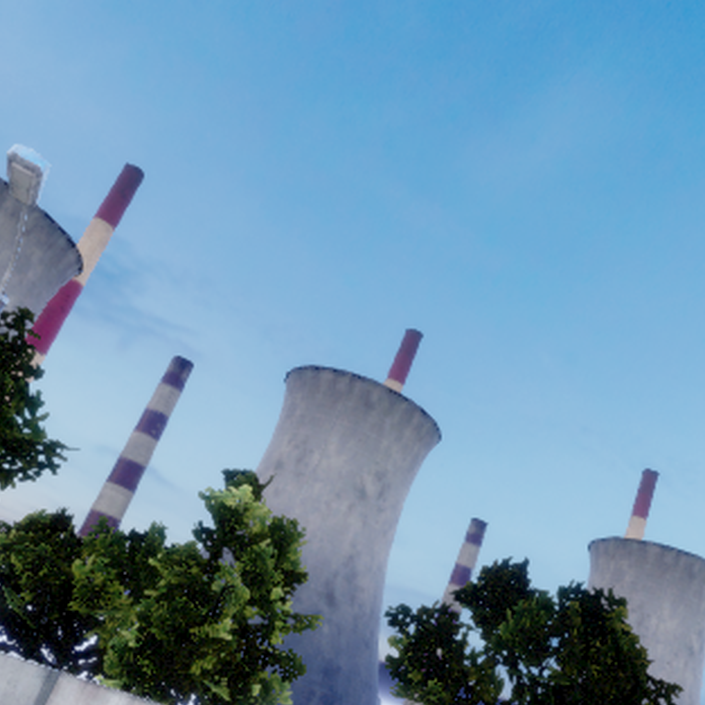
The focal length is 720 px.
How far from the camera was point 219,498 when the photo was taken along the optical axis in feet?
52.5

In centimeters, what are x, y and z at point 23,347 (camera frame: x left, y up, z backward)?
(804, -17, -1905)

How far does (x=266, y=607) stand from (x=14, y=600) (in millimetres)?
6046

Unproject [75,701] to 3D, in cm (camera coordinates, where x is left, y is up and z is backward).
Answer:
(474, -609, -1198)

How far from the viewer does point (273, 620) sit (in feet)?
46.6

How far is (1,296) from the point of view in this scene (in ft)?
40.9

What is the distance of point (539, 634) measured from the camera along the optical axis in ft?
59.5

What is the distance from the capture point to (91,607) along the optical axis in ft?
54.9

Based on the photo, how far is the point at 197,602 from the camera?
15.2 m

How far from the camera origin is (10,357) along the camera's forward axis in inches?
668

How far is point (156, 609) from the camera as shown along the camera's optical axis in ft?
45.0

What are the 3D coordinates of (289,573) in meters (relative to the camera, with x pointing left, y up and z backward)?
(1.37, -5.04, -15.63)

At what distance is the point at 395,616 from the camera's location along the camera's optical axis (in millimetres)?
18168
